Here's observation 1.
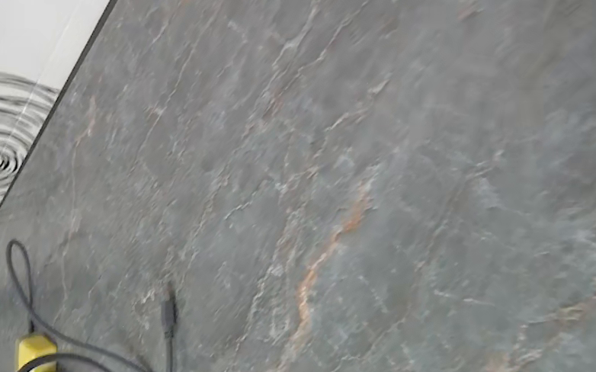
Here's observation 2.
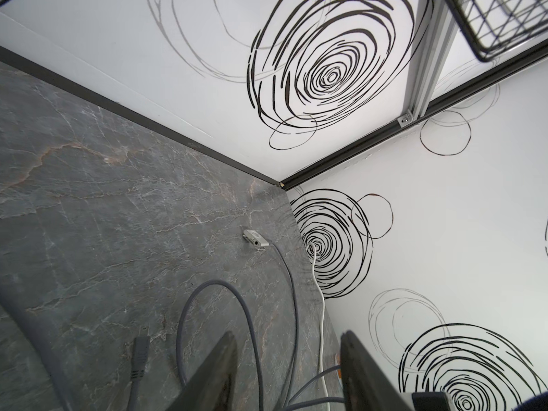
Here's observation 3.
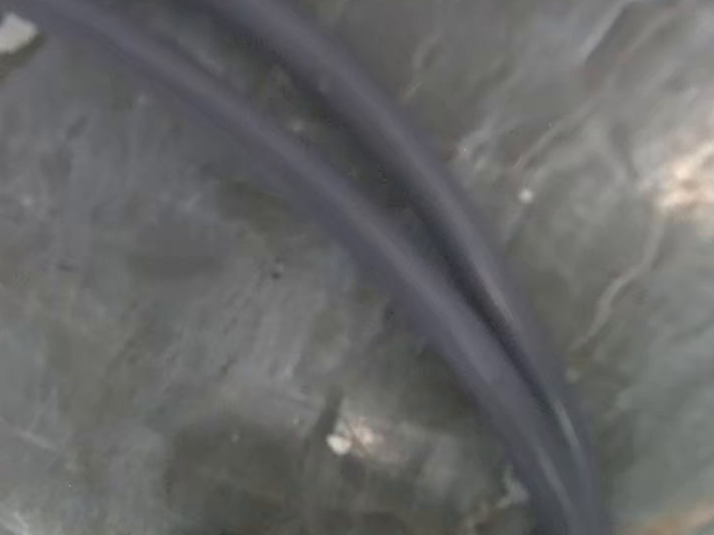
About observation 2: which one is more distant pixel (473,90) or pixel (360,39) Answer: My answer is pixel (473,90).
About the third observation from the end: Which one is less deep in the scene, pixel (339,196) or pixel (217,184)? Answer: Pixel (339,196) is closer to the camera.
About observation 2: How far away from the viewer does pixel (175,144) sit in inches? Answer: It's 13.4 inches away.
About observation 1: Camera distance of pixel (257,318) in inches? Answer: I'd estimate 13.0 inches.
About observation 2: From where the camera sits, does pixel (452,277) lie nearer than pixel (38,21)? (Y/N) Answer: N.
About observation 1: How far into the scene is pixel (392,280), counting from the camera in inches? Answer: Somewhere near 10.4 inches.
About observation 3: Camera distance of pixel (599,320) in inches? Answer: Roughly 2.8 inches from the viewpoint.
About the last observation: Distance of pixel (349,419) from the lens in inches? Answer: Estimated at 3.2 inches.
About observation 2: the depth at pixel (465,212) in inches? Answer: Estimated at 22.0 inches.
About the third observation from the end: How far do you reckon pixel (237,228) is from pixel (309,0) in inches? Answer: I get 5.6 inches.
